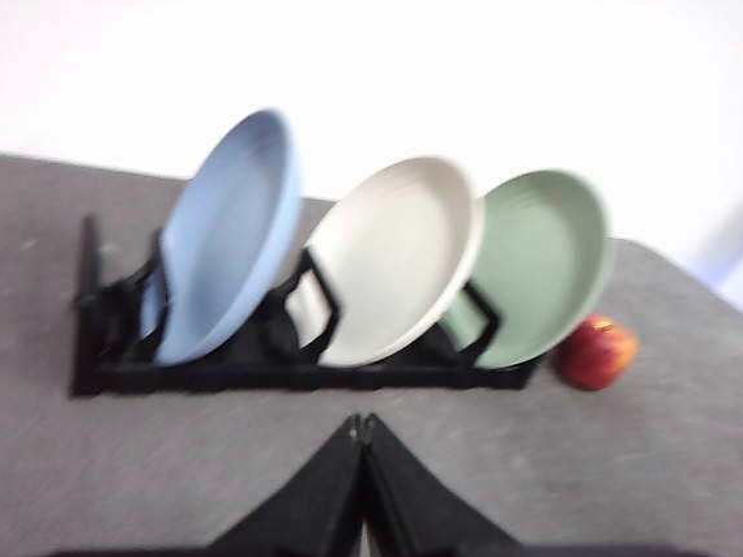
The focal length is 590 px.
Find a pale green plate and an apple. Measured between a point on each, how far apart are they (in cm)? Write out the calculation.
Pale green plate: pixel (542, 266), depth ≈ 56.3 cm
Apple: pixel (601, 348), depth ≈ 59.5 cm
Offset in the image plane ≈ 10.5 cm
Depth offset = 59.5 - 56.3 = 3.2 cm
Total distance = √(offset in the image plane² + depth offset²) = √(10.5² + 3.2²) = 11.0 cm
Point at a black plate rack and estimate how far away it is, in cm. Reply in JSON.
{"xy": [264, 358], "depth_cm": 49.2}
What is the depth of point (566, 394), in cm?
60.0
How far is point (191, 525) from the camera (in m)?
0.351
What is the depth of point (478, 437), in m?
0.501
